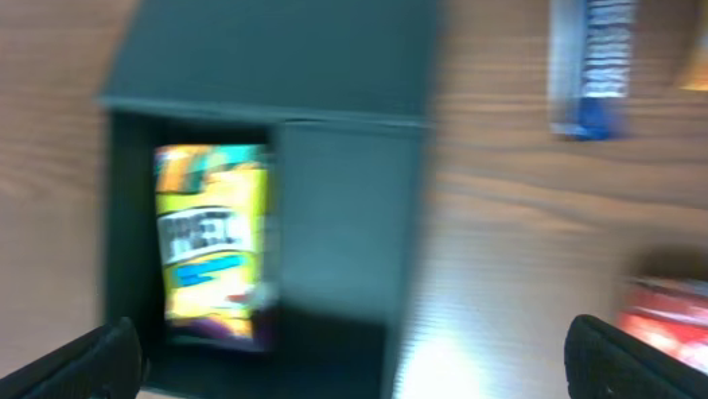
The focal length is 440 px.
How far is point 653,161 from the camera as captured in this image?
0.28 metres

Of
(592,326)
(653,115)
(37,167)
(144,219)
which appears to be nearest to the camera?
(592,326)

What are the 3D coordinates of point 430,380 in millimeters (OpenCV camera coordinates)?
(56, 134, 326)

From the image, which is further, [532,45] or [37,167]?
[37,167]

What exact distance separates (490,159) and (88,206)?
327mm

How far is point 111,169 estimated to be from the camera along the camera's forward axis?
27.7 centimetres

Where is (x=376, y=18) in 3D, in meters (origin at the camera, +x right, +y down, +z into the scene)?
(0.013, -0.108, 0.258)

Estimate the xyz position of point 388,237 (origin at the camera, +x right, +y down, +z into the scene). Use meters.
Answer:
(0.025, 0.028, 0.319)

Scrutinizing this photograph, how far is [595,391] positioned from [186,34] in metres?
0.28

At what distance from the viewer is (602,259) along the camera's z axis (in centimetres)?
29.5

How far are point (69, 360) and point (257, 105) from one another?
19.0 cm

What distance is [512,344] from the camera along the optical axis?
0.31 meters

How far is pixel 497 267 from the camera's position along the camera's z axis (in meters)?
0.31

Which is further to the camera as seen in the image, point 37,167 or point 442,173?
point 37,167

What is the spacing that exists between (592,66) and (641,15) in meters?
0.05

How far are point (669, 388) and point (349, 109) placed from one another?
19.3 centimetres

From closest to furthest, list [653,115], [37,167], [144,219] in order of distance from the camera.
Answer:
[653,115]
[144,219]
[37,167]

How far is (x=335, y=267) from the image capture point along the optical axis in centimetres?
32.9

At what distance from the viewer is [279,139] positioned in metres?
0.33

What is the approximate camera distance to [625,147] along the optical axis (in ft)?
0.94

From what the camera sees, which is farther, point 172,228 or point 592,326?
point 172,228

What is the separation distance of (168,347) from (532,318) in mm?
261

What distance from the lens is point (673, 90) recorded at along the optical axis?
27.7cm
